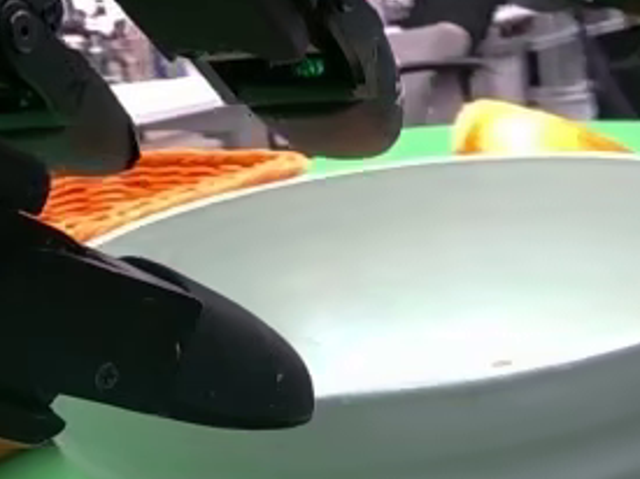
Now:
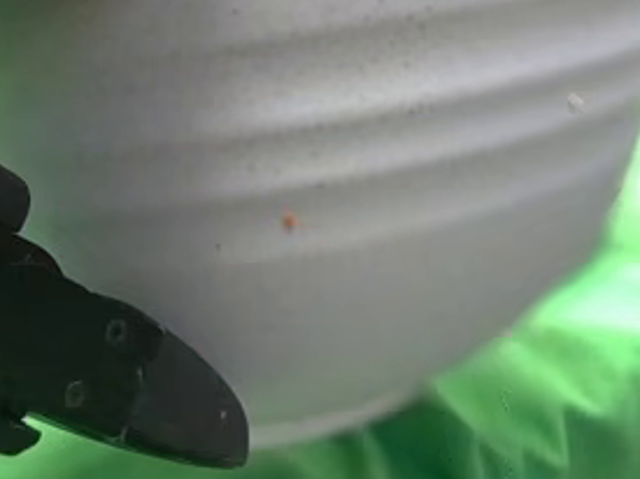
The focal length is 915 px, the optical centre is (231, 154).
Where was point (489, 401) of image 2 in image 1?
out of view
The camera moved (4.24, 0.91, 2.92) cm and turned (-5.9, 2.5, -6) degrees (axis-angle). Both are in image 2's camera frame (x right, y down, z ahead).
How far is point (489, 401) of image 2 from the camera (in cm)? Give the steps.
Match in image 1: out of view, so can't triangulate
Estimated depth ~ 26.4 cm
